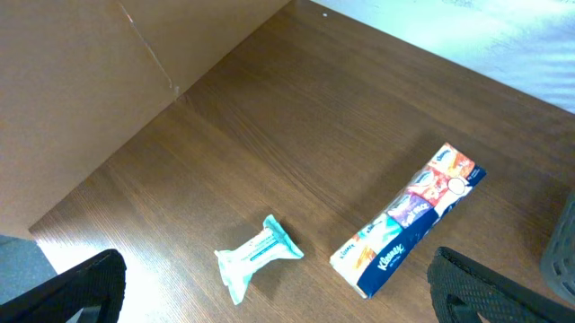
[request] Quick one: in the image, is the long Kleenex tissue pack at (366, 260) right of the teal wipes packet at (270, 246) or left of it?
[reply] Right.
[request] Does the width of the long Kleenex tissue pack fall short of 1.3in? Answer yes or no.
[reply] No.
